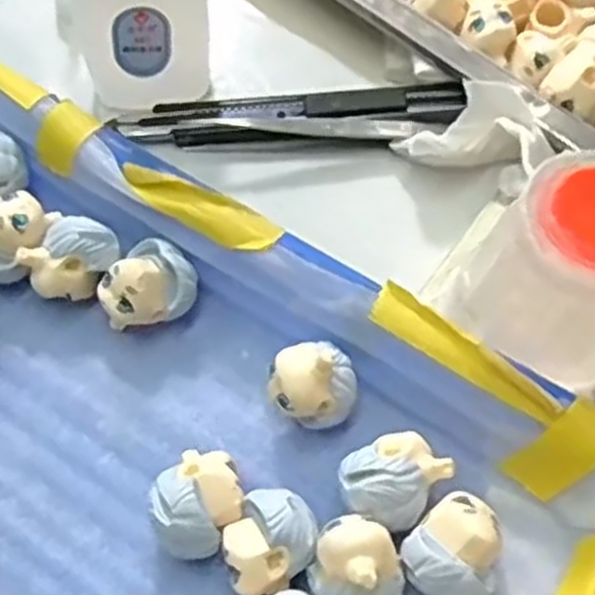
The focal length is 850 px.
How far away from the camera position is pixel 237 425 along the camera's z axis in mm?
247

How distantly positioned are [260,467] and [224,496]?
21 mm

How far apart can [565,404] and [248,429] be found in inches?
3.47

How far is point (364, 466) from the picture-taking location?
0.220 metres

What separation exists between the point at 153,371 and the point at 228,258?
4.1cm

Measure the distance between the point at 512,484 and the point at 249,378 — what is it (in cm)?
8.2

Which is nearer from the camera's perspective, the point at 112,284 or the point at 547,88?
the point at 112,284

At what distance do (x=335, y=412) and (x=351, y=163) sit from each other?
0.325 ft

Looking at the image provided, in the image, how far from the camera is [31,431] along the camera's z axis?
9.50 inches

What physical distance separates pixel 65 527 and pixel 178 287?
0.243ft

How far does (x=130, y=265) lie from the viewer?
24.7 cm

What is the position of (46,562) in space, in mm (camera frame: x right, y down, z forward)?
(-67, 71, 224)

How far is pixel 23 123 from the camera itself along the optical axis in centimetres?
26.8

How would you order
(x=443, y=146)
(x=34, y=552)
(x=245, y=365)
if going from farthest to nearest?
(x=443, y=146) → (x=245, y=365) → (x=34, y=552)

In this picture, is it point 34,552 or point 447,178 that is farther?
point 447,178

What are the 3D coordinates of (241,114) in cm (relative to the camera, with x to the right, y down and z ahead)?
(-2.0, -6.4, 29.9)

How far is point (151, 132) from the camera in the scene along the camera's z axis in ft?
0.961

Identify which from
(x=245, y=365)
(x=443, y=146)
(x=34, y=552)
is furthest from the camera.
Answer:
(x=443, y=146)

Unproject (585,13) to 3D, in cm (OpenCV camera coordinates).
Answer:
(10.5, -10.3, 31.3)

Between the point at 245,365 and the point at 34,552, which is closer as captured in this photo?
the point at 34,552

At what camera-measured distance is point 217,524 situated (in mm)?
218

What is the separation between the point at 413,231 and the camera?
286 millimetres

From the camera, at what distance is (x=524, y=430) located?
0.749ft
